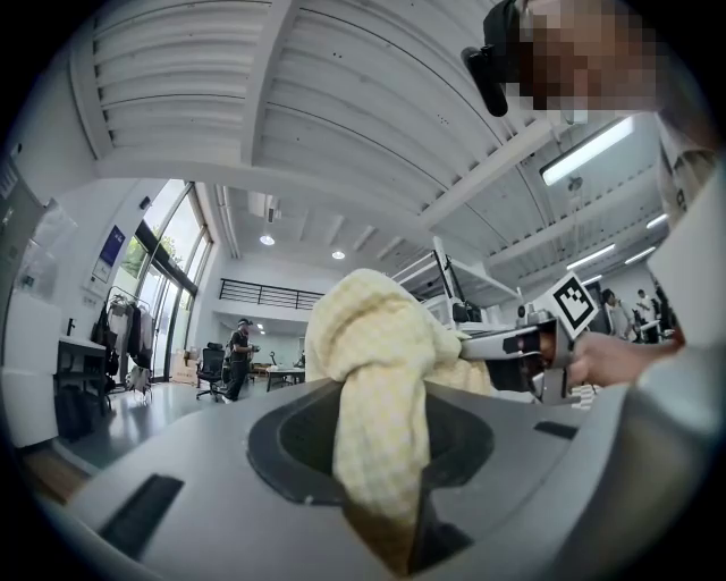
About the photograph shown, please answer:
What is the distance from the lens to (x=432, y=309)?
1213 mm

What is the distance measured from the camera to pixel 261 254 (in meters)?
6.651

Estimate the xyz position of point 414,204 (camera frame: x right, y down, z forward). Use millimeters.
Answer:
(601, -1024, 1865)

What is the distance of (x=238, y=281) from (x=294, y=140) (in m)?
6.603

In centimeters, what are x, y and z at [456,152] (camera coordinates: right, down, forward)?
(85.6, -128.1, 120.9)

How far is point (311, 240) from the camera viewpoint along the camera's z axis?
738.1 centimetres

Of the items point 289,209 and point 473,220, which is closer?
point 473,220

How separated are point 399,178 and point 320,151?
0.812 m

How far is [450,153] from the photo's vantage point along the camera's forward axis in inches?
48.28

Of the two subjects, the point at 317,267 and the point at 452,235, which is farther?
the point at 317,267

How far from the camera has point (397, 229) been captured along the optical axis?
1921 millimetres

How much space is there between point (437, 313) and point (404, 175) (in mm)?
1373

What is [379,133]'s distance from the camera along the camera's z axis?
43.52 inches

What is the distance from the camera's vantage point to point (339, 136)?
3.698ft

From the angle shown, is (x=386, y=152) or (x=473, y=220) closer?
(x=386, y=152)

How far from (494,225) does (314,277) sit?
687.1 cm

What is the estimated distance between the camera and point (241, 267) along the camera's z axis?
6.135 metres

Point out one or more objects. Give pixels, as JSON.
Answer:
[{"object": "cloth", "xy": [373, 421]}]
